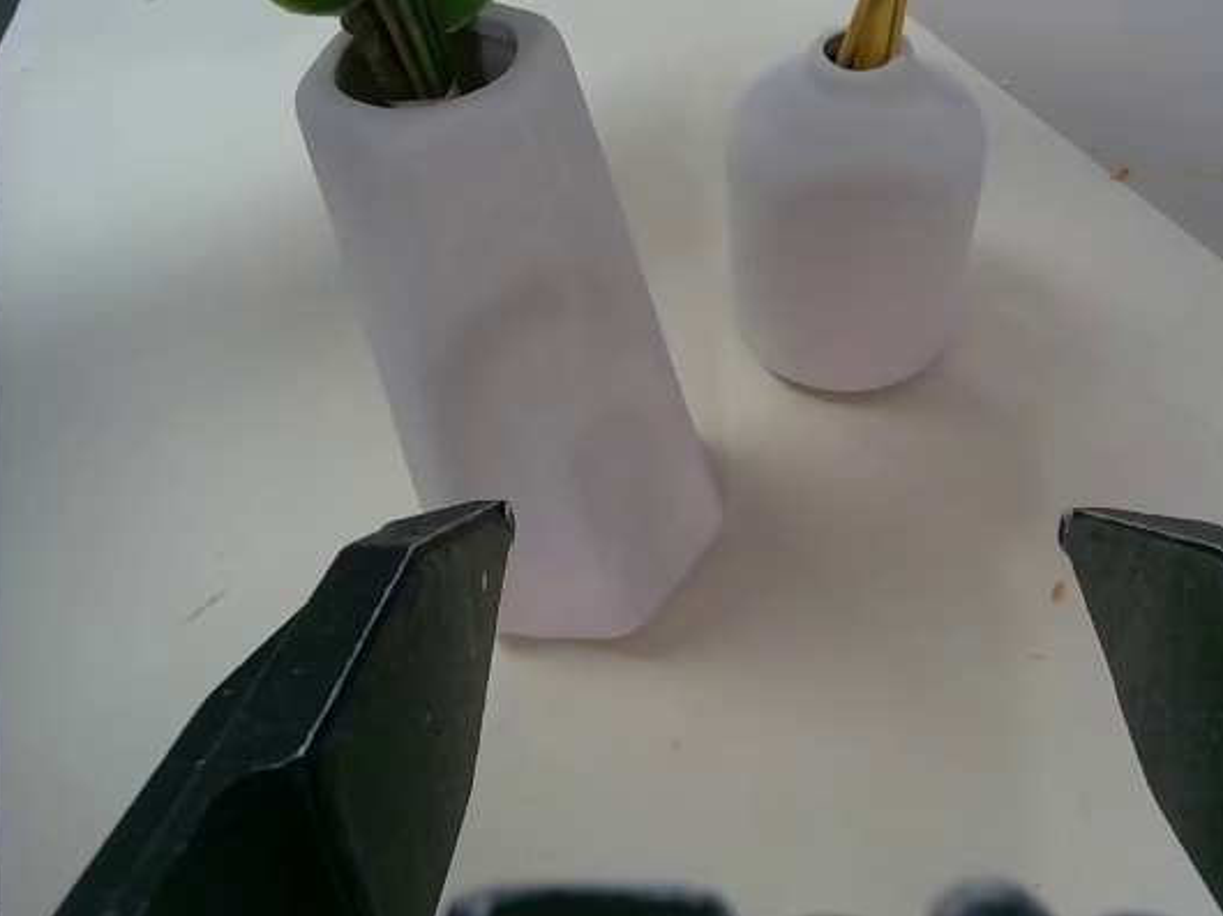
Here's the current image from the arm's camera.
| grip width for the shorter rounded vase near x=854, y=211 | 67 millimetres |
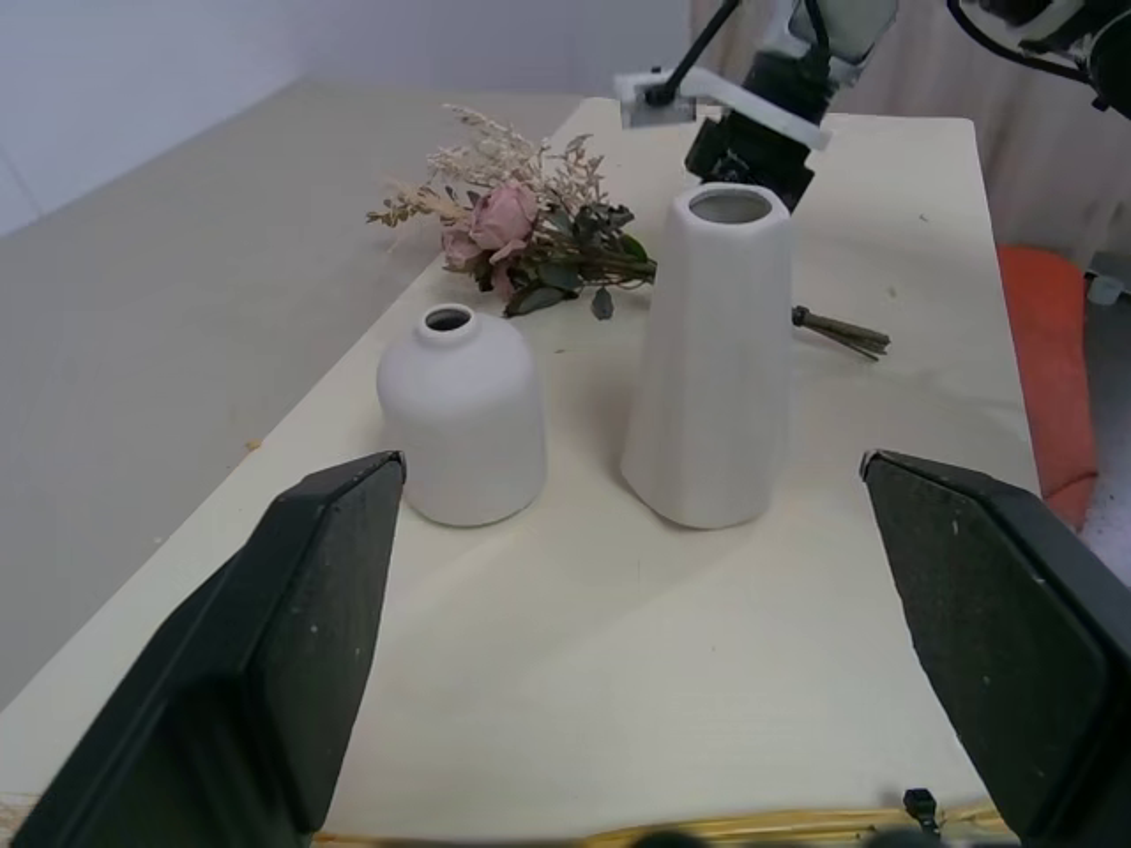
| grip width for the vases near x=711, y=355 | 58 millimetres |
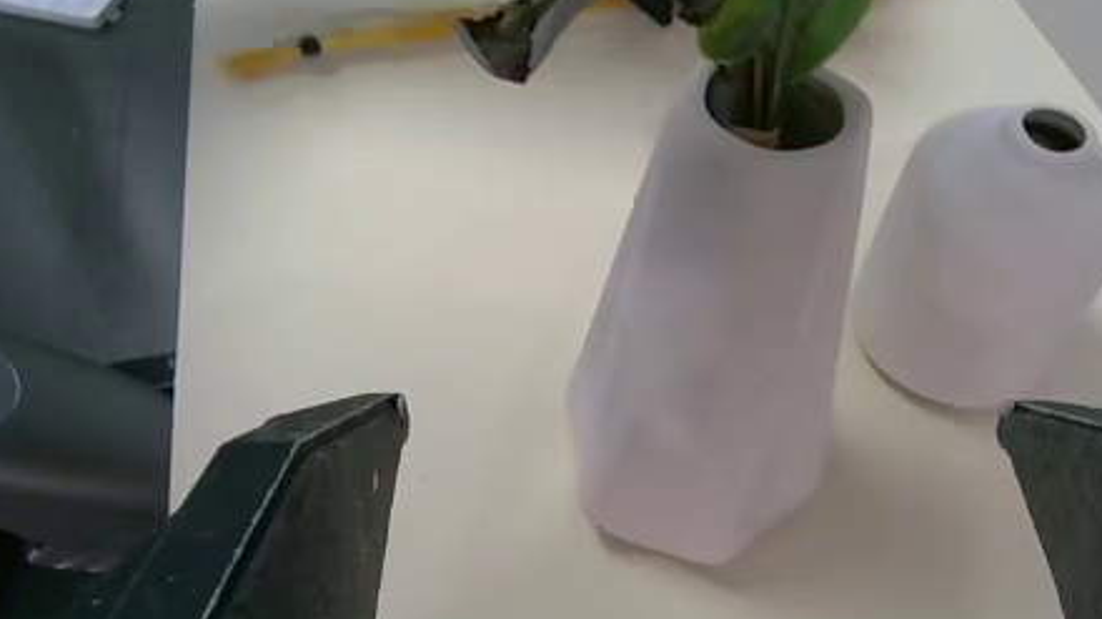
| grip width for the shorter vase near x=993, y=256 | 68 millimetres |
